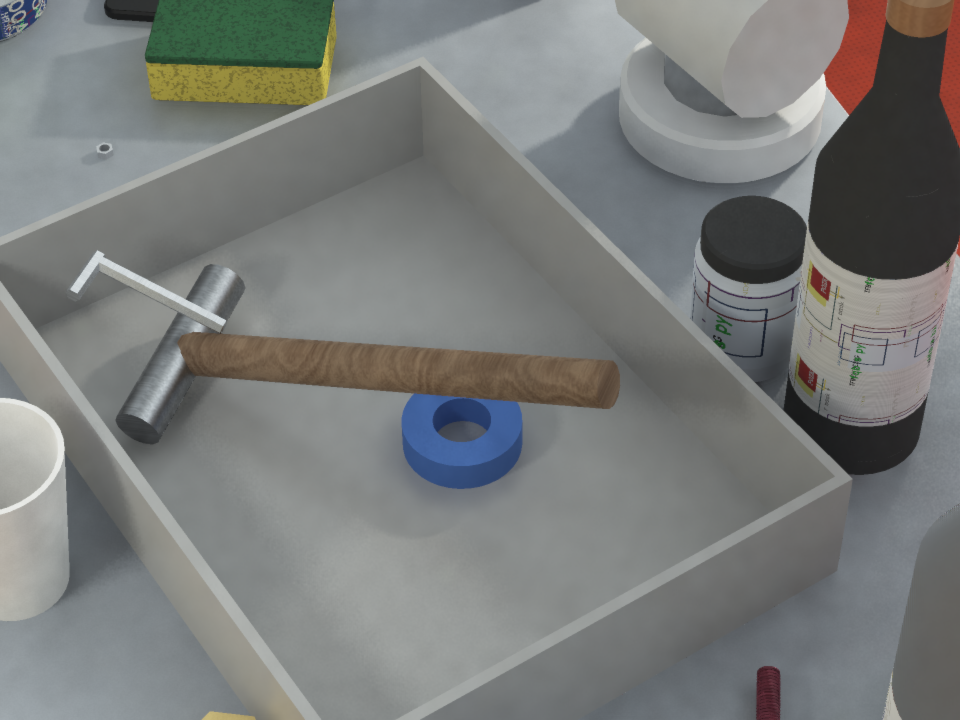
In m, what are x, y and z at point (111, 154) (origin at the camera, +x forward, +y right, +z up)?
(1.403, -0.231, 0.129)

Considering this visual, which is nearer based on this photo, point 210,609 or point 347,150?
point 210,609

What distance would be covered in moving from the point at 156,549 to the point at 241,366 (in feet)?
0.414

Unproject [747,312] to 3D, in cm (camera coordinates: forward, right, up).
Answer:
(121.8, 14.5, 2.6)

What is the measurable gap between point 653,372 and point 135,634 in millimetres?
320

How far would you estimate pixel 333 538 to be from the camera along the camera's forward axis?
1191mm

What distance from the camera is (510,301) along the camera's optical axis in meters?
1.309

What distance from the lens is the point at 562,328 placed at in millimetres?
1294

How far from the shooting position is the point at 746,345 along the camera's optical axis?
4.059ft

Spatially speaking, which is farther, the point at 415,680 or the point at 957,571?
the point at 415,680

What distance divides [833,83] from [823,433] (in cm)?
173.2

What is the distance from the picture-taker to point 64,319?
1304 millimetres

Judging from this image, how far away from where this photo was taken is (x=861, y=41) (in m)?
2.927

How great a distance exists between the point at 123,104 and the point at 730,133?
0.390 m

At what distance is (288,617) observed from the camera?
3.791 ft

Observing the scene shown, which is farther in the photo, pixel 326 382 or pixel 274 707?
pixel 326 382

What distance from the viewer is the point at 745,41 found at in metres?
1.296
